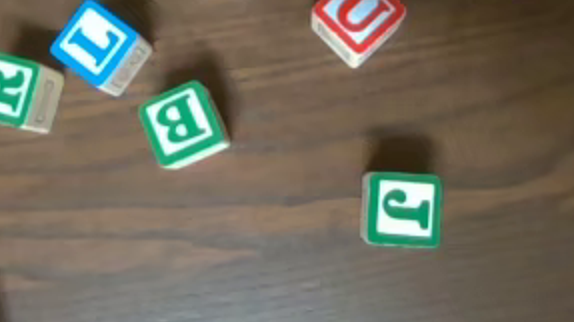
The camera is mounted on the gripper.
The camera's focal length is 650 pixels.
How far is it from the spot at <505, 119> over to the spot at <195, 81> (mm)? Answer in a sentence.
Answer: I'd say 144mm.
How far is it from the spot at <473, 259> over to the spot at <223, 215> (mm)? Answer in a sentence.
Answer: I'd say 117mm.
How far is it from the spot at <289, 37> over to the spot at <145, 269> (mm)? Answer in a sentence.
Answer: I'd say 130mm.
